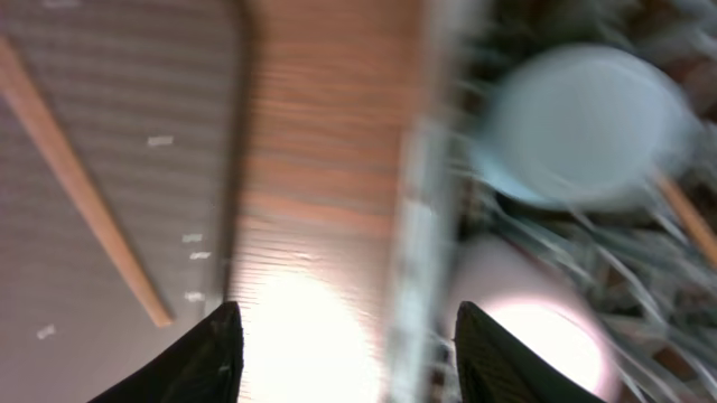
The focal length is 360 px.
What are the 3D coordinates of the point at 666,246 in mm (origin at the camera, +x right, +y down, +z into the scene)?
(186, 28, 216)

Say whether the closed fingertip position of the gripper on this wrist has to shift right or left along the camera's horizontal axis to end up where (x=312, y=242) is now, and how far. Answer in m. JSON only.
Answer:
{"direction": "left", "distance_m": 0.030}

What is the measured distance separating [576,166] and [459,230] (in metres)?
0.109

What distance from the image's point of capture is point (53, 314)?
28.0 cm

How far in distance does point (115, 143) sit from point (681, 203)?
1.229 ft

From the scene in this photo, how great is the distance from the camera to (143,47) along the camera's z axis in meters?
0.249

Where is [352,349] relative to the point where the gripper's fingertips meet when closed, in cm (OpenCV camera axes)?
(-0.2, 7.4, 16.7)

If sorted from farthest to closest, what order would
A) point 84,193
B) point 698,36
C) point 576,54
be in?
point 84,193, point 698,36, point 576,54

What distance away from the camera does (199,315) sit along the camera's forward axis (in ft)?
0.877

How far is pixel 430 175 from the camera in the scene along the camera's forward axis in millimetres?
179

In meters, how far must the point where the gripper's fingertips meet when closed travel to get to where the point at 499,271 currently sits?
0.097

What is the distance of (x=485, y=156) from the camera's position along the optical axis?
0.182m

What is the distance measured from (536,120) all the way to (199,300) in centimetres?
24.7

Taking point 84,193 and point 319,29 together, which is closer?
point 319,29

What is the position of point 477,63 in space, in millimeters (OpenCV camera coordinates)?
(75, -83, 220)

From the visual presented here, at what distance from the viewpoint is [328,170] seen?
0.249 m

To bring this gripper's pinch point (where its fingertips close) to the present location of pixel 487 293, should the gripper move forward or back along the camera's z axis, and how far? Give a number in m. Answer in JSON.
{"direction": "forward", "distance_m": 0.059}

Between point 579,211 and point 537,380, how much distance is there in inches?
7.61

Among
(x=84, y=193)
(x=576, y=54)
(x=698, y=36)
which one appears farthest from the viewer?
(x=84, y=193)

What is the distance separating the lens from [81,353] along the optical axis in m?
0.282

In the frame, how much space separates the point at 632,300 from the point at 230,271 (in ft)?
0.871

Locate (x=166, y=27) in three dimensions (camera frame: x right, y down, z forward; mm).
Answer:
(-128, -117, 246)

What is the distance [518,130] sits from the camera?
0.137 metres

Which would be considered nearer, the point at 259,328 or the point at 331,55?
the point at 331,55

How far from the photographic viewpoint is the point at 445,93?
0.761 ft

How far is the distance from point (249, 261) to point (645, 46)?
0.287 m
